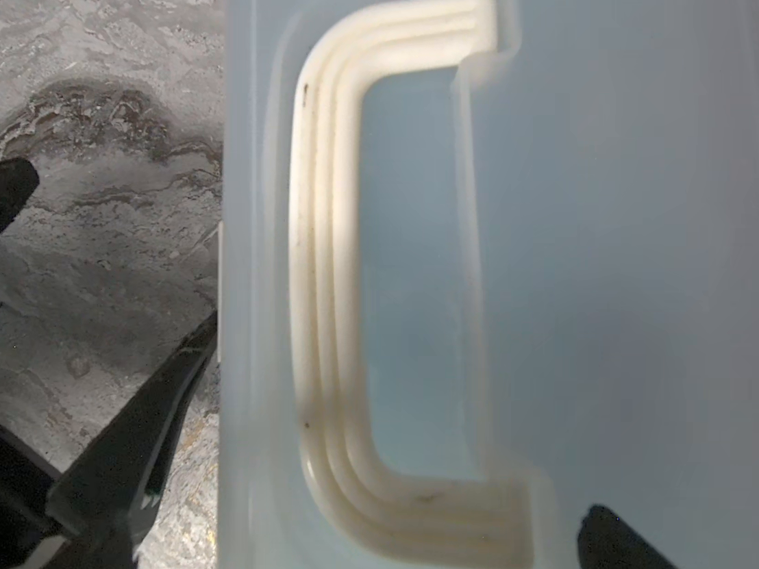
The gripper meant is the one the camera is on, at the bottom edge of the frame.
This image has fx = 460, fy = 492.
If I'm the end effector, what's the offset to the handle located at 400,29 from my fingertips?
0.9 cm right, 8.8 cm up, 7.8 cm forward.
